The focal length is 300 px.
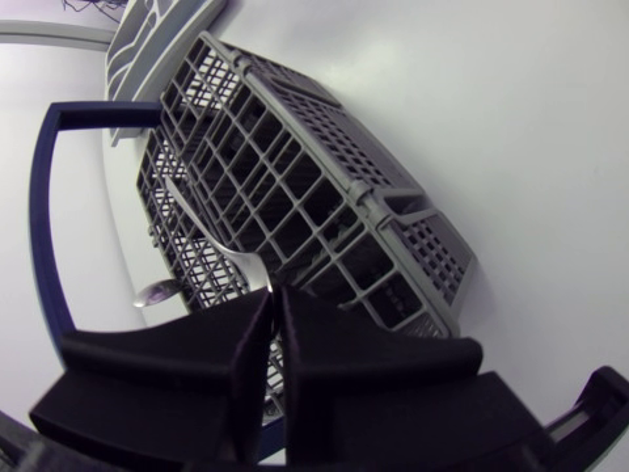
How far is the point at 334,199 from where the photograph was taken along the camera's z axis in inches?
4.97

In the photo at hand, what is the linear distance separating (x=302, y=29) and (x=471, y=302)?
28.4 centimetres

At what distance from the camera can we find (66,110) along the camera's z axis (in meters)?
0.119

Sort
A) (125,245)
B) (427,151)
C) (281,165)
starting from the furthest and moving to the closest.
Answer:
(125,245)
(427,151)
(281,165)

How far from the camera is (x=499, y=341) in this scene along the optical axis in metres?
0.181

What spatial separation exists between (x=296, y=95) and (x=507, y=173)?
0.488 feet

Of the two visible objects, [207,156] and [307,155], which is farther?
[207,156]

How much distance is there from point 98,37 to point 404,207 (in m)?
0.984

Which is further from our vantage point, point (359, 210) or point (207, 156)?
point (207, 156)

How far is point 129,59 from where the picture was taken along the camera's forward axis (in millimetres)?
462

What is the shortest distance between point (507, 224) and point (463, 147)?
0.202 ft

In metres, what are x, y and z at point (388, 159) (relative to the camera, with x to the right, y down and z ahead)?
(0.053, -0.053, 0.201)

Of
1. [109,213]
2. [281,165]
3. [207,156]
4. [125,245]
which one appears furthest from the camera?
[109,213]

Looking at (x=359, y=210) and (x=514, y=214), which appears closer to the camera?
(x=359, y=210)

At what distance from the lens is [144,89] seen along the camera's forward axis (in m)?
0.361

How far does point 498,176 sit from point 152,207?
0.256 metres

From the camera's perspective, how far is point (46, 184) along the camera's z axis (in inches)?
3.65

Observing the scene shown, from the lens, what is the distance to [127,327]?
542mm

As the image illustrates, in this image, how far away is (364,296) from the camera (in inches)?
4.26

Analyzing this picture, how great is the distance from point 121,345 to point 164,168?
7.06 inches

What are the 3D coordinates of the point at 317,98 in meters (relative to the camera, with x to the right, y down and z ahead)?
(0.004, -0.099, 0.199)

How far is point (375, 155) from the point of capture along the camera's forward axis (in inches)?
7.22

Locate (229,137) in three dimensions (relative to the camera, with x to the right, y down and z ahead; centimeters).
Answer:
(-4.3, -5.1, 14.4)
